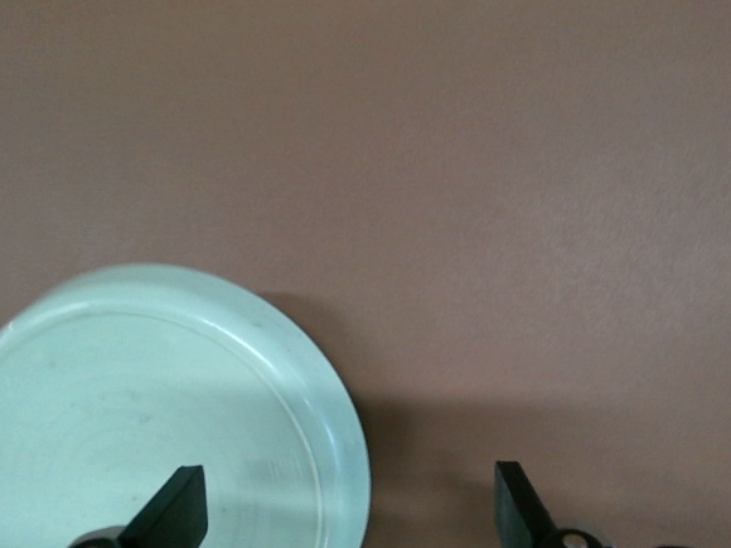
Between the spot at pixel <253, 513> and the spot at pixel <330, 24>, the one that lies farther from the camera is the spot at pixel <330, 24>.
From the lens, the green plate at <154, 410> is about 19.6 centimetres away.
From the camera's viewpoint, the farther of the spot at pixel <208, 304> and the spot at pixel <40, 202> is the spot at pixel <40, 202>.
